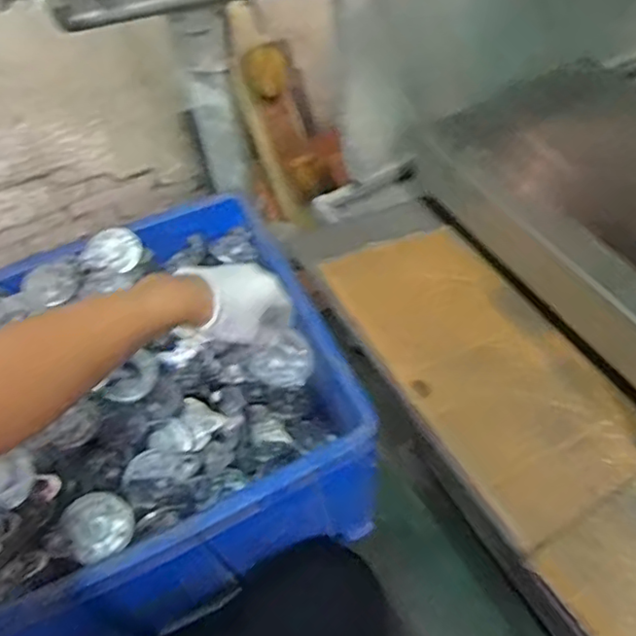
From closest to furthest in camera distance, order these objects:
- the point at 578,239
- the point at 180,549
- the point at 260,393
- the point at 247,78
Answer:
the point at 180,549, the point at 578,239, the point at 260,393, the point at 247,78

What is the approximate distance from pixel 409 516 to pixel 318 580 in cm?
55.8

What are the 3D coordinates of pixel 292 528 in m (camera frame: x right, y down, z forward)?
(-0.030, 0.247, 0.723)

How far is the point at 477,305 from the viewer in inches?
25.29

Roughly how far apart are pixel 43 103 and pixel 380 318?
3.730 ft

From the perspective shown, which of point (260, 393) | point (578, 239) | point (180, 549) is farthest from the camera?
point (260, 393)

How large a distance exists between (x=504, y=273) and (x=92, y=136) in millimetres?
1192

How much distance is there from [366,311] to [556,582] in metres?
0.293

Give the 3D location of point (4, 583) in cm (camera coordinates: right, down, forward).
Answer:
(-29.0, 24.5, 57.1)

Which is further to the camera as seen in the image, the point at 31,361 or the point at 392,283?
the point at 392,283

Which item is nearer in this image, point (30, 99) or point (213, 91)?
point (213, 91)

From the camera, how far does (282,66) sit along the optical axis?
1.470m

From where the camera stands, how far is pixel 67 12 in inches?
24.30

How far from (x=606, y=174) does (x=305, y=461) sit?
1.418 feet

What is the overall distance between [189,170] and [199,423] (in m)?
1.140

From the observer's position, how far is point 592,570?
0.466 m

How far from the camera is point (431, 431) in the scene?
54.5cm

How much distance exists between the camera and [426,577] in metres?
1.222

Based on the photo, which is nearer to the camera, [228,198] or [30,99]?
[228,198]

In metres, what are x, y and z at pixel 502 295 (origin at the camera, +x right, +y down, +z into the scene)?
(0.197, -0.024, 0.661)

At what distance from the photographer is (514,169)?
67.6 centimetres

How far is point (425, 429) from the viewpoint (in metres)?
0.554

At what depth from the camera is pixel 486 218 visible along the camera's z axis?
68.4cm
